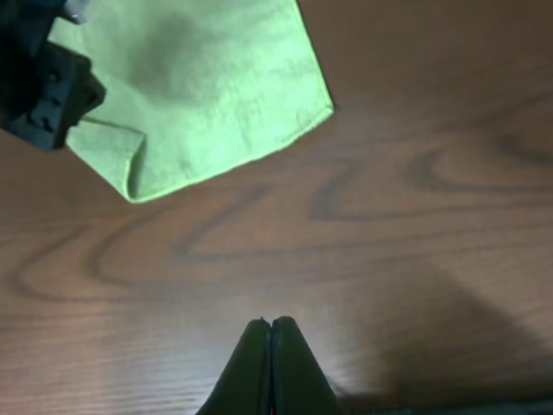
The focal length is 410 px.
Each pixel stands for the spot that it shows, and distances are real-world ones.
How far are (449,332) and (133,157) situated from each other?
33.9 cm

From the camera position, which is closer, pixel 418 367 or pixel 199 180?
pixel 418 367

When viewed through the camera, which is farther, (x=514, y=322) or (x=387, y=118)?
(x=387, y=118)

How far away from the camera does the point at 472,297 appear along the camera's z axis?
34.2 centimetres

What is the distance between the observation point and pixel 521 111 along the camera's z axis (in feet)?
1.173

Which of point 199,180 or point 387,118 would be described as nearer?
point 387,118

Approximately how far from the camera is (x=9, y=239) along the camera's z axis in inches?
17.08

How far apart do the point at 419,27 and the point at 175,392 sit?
1.345 feet

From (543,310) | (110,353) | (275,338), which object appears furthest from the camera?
(110,353)

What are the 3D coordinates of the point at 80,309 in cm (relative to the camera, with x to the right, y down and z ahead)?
(-19.6, 10.2, 40.6)

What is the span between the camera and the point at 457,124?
366 mm

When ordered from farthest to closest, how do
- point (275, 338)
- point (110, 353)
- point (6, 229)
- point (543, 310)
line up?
point (6, 229)
point (110, 353)
point (543, 310)
point (275, 338)

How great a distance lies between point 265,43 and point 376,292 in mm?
266

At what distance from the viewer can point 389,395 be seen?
1.123 ft

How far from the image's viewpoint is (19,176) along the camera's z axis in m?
0.444

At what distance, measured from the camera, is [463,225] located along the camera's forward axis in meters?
0.352

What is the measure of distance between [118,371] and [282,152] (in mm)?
261

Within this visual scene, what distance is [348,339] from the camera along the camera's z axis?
35.5cm

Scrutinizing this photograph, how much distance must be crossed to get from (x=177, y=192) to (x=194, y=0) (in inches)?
8.42

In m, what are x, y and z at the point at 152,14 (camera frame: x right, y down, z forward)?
(-0.138, -0.215, 0.446)

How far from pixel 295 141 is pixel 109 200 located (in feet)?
0.658

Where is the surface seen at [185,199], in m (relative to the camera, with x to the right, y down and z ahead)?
(-0.090, -0.008, 0.404)

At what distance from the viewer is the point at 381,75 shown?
387 millimetres
